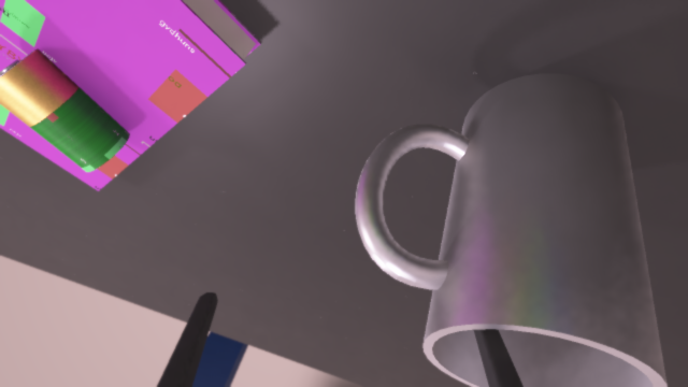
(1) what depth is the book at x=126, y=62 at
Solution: 20.5cm
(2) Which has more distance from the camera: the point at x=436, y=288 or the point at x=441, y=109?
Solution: the point at x=441, y=109
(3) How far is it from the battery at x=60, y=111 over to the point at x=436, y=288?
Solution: 20.8cm
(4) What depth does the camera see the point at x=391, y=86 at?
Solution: 19.0cm
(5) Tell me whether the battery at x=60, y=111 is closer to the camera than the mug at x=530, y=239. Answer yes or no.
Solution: no
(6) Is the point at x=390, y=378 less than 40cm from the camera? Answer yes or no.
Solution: no
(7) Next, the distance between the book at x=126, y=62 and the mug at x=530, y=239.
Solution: 20.1cm
